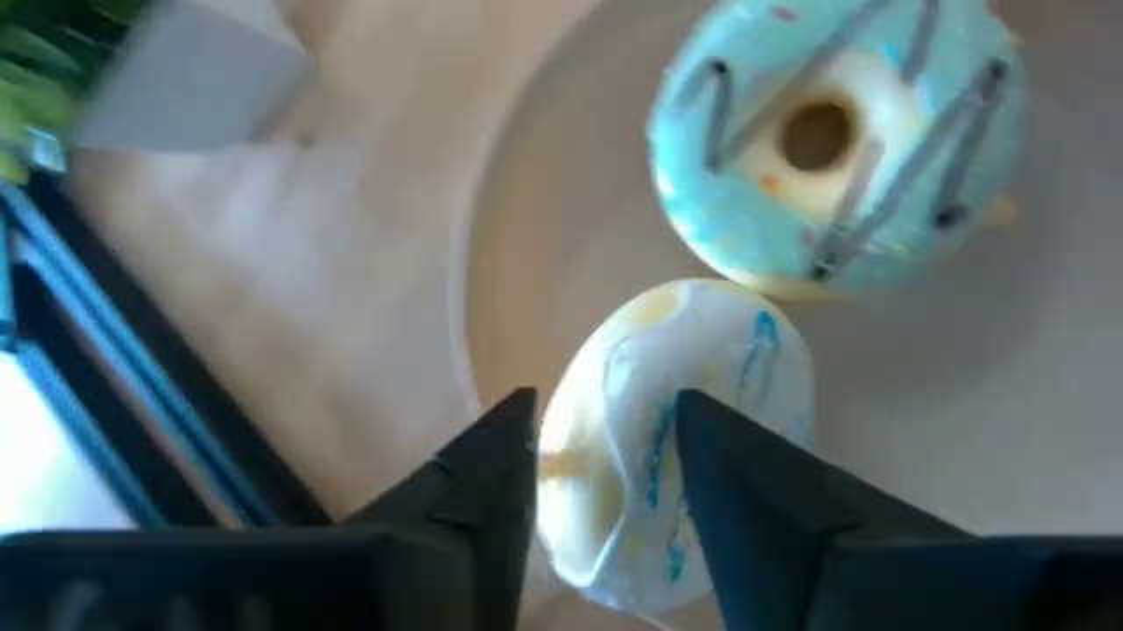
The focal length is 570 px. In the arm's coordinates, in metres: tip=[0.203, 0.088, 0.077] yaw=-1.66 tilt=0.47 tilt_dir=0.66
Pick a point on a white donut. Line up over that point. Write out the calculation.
White donut: pixel (629, 430)
Going straight down, the gripper lands at: (618, 419)
Gap right in the picture ≈ 0.002 m
Gap up in the picture ≈ -0.002 m
Picture right, in the arm's axes = (cos(yaw), sin(yaw)) = (cos(-1.66), sin(-1.66)) = (-0.089, -0.996)
Picture up, in the arm's axes = (-sin(yaw), cos(yaw)) = (0.996, -0.089)
Move = gap right × picture right + gap up × picture up = 0.002 × (-0.089, -0.996) + (-0.002) × (0.996, -0.089) = (-0.002, -0.002) m
Target = tip + move = (0.203, 0.088) + (-0.002, -0.002) = (0.201, 0.086) m
Distance to move = √((-0.002)² + (-0.002)²) = 0.003 m
Lined up before moving (within 0.02 m)? 0.003 < 0.02, so yes
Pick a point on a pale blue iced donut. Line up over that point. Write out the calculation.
Pale blue iced donut: pixel (834, 141)
Going straight down, the gripper lands at: (618, 419)
Gap right in the picture ≈ 0.044 m
Gap up in the picture ≈ 0.063 m
Picture right, in the arm's axes = (cos(yaw), sin(yaw)) = (cos(-1.66), sin(-1.66)) = (-0.089, -0.996)
Picture up, in the arm's axes = (-sin(yaw), cos(yaw)) = (0.996, -0.089)
Move = gap right × picture right + gap up × picture up = 0.044 × (-0.089, -0.996) + 0.063 × (0.996, -0.089) = (0.059, -0.049) m
Target = tip + move = (0.203, 0.088) + (0.059, -0.049) = (0.262, 0.039) m
Distance to move = √(0.059² + (-0.049)²) = 0.077 m
Lined up before moving (within 0.02 m)? 0.077 ≥ 0.02, so no
